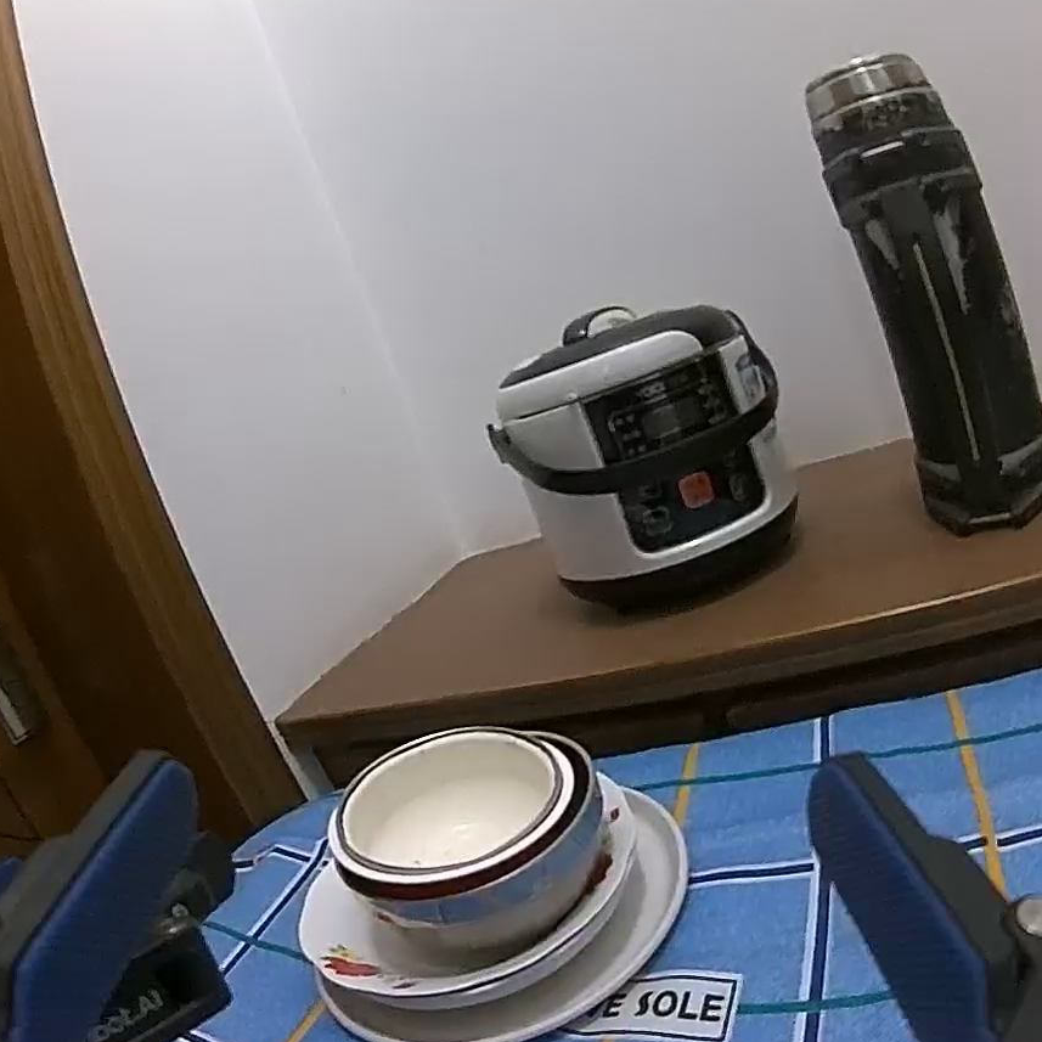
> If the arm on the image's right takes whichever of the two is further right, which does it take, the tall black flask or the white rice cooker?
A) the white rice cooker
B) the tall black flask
B
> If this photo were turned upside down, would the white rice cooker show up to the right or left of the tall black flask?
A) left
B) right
B
